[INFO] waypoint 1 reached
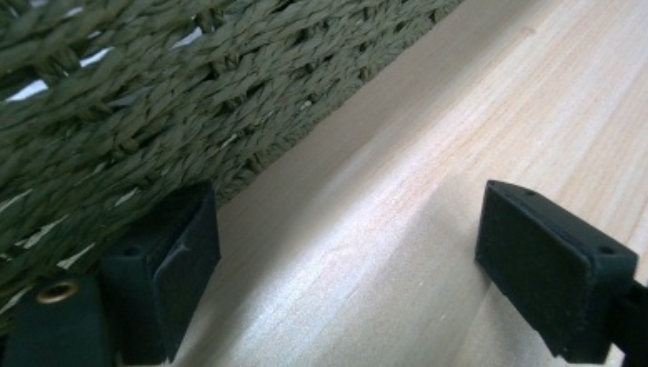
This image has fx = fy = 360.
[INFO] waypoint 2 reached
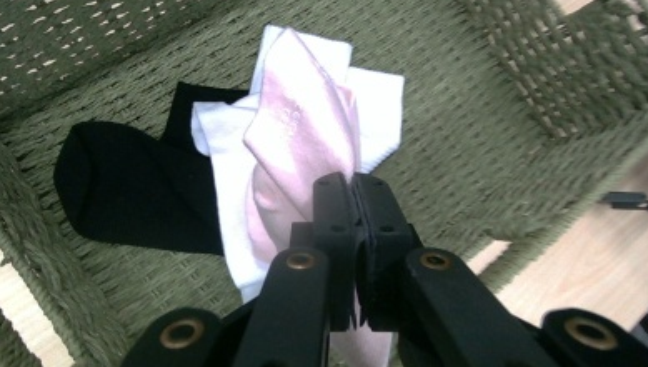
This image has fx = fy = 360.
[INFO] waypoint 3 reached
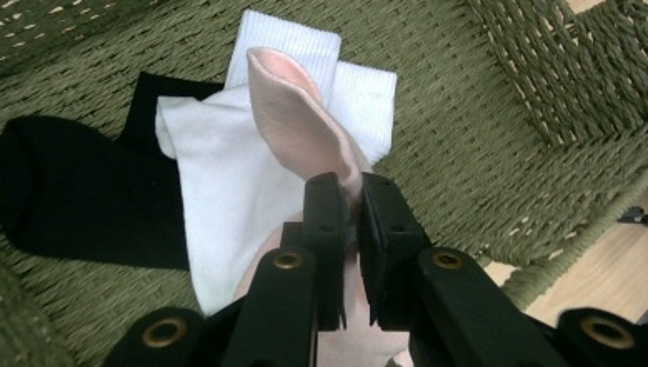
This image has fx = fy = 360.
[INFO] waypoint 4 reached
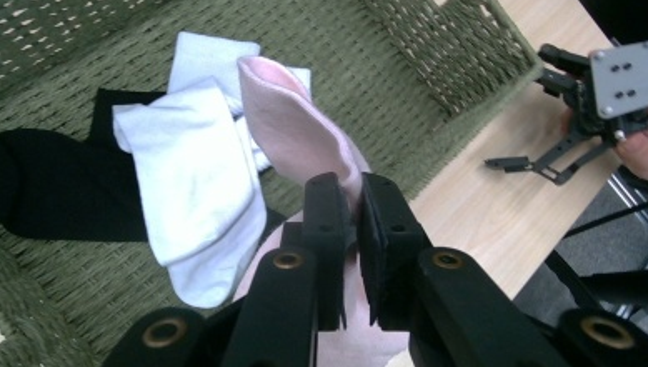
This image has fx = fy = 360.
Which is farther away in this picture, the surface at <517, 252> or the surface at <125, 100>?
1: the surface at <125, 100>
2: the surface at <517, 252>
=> 2
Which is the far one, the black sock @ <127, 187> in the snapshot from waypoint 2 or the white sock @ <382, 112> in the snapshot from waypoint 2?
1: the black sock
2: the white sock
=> 2
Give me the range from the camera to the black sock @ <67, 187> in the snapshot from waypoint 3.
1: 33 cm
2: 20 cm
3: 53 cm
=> 2
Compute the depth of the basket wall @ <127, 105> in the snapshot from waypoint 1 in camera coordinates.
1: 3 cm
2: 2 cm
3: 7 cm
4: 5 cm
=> 3
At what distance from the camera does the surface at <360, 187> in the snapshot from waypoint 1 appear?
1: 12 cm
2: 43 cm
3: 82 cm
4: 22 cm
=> 1
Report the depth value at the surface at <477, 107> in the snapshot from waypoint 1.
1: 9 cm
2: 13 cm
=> 2
